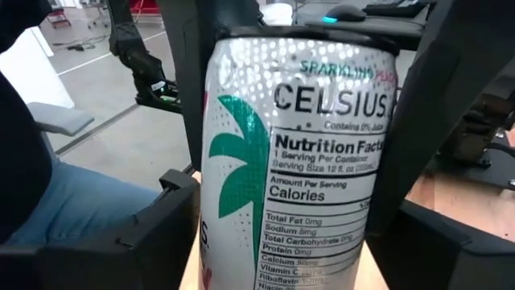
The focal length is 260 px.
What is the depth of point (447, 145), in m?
0.354
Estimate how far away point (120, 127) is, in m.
2.130
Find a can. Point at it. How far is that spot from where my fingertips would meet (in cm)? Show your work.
Where the fingertips would meet: at (280, 190), depth: about 10.9 cm
Can: at (301, 80), depth: about 5.8 cm
Ahead = object depth - fingertip depth = 5.8 - 10.9 = -5.1 cm
Right of the fingertips: about 0.0 cm
Down from the fingertips: about -3.3 cm
Distance = sqrt(ahead^2 + right^2 + down^2) = sqrt((-5.1)^2 + 0.0^2 + (-3.3)^2) = 6.1 cm
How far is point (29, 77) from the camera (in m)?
2.061
